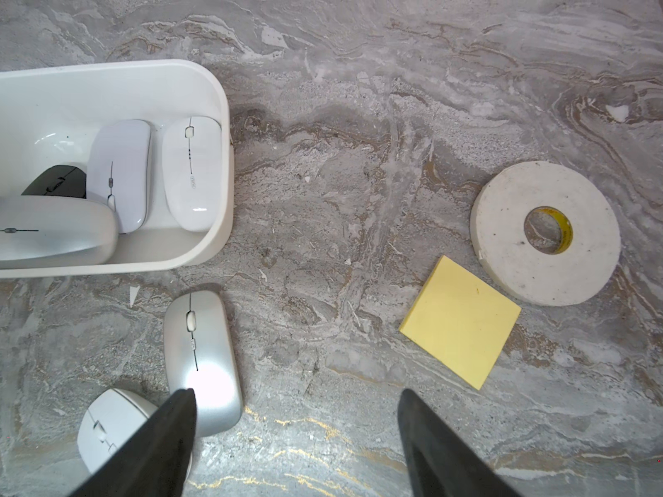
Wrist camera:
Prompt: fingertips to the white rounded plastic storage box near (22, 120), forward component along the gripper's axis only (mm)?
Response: 227 mm

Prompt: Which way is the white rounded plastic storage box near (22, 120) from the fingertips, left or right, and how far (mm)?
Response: 269 mm to the left

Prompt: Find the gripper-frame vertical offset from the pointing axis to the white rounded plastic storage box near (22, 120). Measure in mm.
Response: 68 mm up

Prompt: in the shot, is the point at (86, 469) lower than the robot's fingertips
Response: yes

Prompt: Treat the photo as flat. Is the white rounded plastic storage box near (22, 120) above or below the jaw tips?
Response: above

